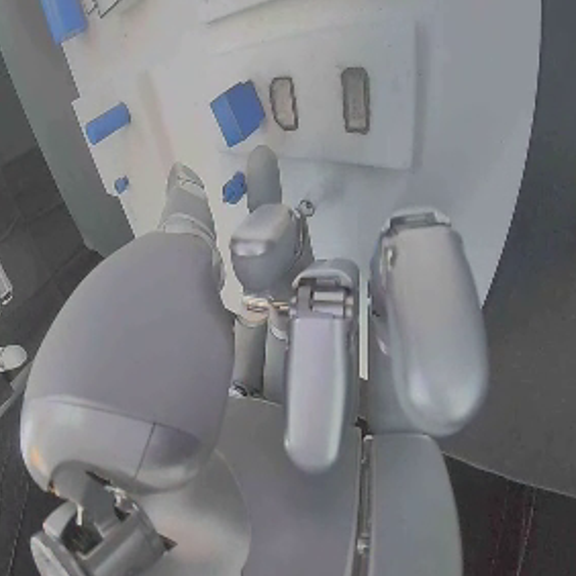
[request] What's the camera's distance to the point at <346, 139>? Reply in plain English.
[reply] The camera is separated from the point at <346, 139> by 126 mm.
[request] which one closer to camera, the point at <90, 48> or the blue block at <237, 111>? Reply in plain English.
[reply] In the depth comparison of the point at <90, 48> and the blue block at <237, 111>, the closer one is the blue block at <237, 111>.
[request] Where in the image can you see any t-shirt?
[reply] I can't find the t-shirt in this picture.
